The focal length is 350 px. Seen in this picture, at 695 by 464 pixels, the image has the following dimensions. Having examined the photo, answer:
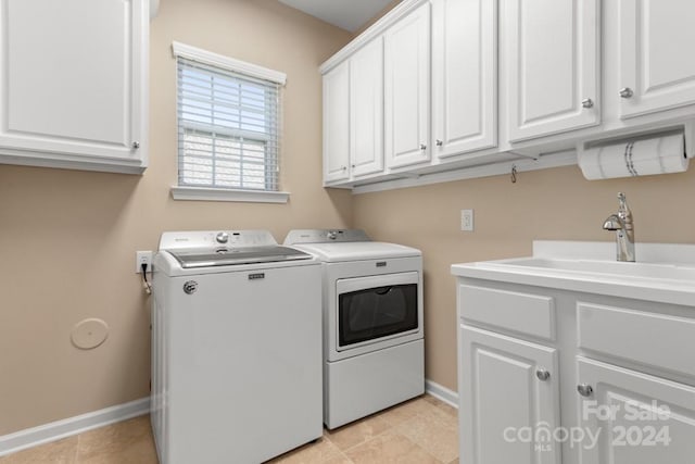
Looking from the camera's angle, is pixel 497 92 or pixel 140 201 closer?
pixel 497 92

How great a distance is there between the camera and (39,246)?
5.80 ft

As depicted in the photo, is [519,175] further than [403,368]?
No

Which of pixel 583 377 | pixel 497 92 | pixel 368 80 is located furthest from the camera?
pixel 368 80

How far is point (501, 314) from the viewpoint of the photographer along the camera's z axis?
126cm

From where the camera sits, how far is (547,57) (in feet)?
4.40

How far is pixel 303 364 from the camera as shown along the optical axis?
67.1 inches

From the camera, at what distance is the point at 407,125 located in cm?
198

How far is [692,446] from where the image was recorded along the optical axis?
2.83 feet

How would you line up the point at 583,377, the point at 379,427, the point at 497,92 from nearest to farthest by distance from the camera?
the point at 583,377
the point at 497,92
the point at 379,427

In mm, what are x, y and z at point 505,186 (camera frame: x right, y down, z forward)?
(838, -242, 1859)

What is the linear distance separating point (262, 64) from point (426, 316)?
6.73ft

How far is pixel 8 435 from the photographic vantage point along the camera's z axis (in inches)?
67.1

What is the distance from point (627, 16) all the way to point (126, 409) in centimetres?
288

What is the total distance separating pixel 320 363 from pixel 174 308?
76cm

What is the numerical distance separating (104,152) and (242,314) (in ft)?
3.21

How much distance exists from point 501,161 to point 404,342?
1179mm

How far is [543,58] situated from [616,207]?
2.22 feet

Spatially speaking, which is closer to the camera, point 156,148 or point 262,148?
point 156,148

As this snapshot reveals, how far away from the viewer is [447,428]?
6.15 ft

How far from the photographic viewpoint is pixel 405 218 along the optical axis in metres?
2.44

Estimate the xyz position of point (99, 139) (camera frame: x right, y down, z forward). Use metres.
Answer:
(-1.12, -0.42, 1.59)

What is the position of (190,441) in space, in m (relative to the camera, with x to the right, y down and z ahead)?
(-0.64, 0.85, 1.42)
